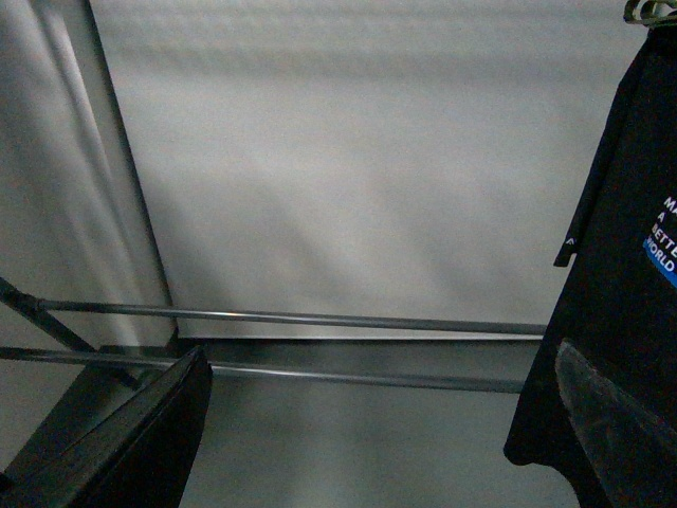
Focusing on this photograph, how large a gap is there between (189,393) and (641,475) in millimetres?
90

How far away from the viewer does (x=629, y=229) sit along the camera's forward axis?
0.531m

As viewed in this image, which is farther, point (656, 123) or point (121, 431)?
point (656, 123)

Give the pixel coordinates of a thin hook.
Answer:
(639, 12)

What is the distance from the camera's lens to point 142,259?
142.3 cm

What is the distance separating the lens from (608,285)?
570 mm

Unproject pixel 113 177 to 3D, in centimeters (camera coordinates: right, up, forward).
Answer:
(-67.7, 24.6, 125.6)

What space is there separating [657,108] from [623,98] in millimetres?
53

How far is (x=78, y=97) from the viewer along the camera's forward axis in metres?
1.132

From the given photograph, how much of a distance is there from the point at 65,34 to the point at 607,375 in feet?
4.474

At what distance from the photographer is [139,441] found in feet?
0.245

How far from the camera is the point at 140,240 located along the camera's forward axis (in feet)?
4.613

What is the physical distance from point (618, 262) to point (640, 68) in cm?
24.4

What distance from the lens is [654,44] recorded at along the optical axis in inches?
19.71

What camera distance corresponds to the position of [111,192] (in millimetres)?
1270

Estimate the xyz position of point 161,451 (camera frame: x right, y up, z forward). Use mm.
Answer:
(-35, -38, 82)

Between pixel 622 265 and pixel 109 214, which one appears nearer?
pixel 622 265

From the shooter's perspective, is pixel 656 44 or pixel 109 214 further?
pixel 109 214
